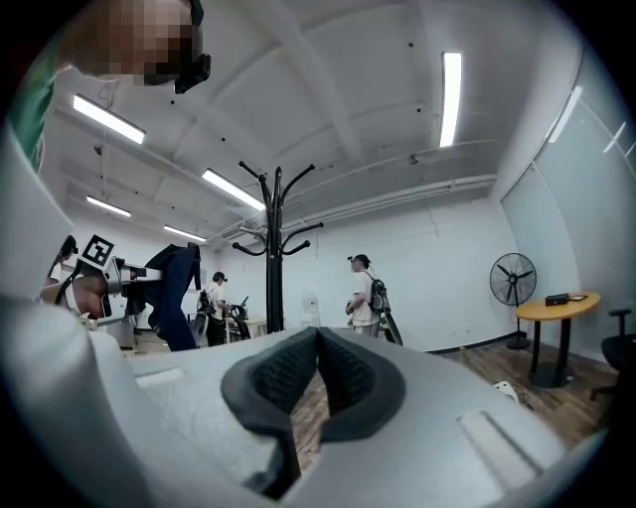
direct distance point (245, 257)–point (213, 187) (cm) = 251
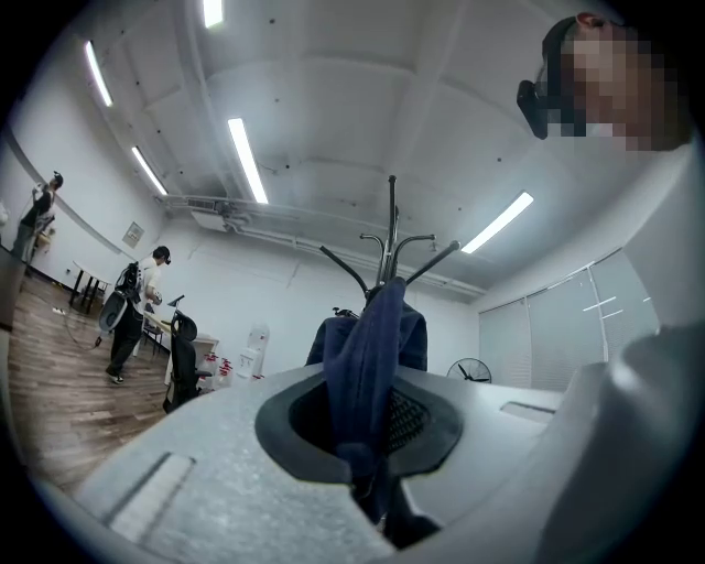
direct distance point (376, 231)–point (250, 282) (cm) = 276
